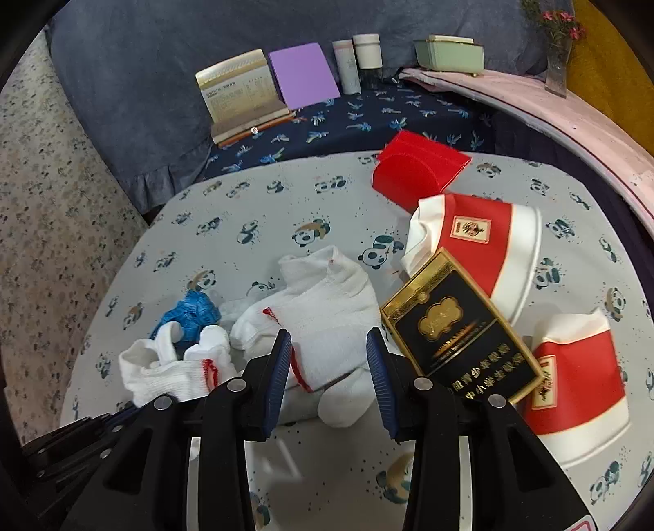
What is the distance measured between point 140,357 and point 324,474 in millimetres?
135

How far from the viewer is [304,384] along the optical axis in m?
0.126

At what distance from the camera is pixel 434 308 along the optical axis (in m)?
0.128

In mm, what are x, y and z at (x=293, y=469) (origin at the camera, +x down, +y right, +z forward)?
(110, -20, 110)

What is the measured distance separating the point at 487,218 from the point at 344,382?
0.128m

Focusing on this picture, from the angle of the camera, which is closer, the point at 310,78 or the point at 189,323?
the point at 189,323

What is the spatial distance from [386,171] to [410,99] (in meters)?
0.515

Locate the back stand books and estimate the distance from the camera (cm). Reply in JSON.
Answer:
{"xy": [241, 97], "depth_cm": 56.9}

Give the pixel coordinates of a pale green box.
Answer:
[450,55]

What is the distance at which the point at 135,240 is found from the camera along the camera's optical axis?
558mm

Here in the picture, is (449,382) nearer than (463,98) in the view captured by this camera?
Yes

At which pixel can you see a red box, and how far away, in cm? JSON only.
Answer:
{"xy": [417, 172], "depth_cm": 18.9}

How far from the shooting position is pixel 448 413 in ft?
0.202

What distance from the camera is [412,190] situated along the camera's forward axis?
0.200 meters

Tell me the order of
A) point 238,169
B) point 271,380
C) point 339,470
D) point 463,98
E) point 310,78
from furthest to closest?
point 310,78 → point 463,98 → point 238,169 → point 339,470 → point 271,380

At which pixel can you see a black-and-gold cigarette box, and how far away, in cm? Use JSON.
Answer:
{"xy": [458, 339], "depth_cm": 11.4}

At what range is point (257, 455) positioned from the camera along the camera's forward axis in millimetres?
118

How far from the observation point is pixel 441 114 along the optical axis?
1.455 feet

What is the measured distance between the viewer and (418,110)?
0.472m

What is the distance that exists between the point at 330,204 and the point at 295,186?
0.217 ft

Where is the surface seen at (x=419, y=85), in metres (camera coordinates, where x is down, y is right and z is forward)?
(-0.600, 0.287, 0.598)
